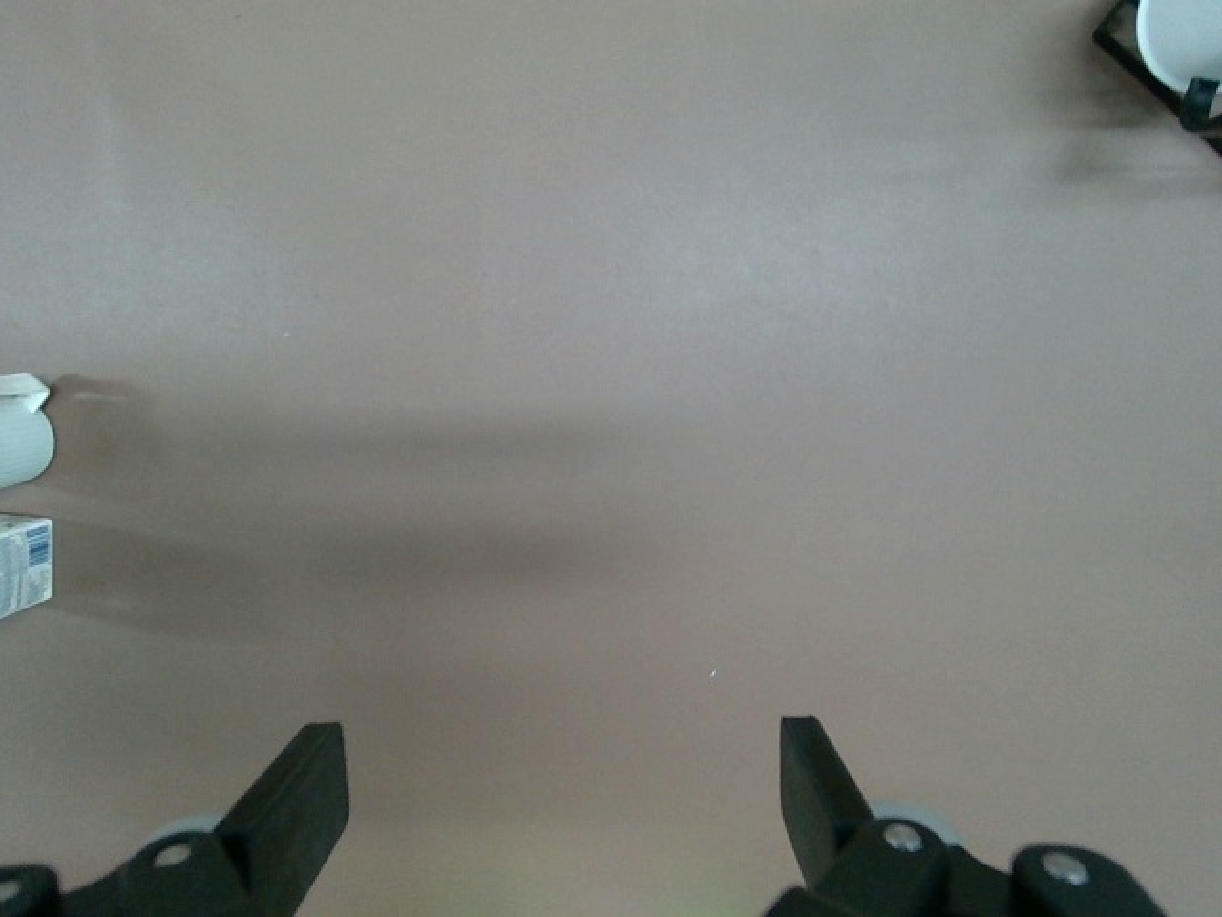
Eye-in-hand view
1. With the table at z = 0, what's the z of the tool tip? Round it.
The tips are 43 cm up.
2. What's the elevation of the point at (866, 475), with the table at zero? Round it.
Its height is 0 cm.
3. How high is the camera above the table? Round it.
The camera is at 58 cm.
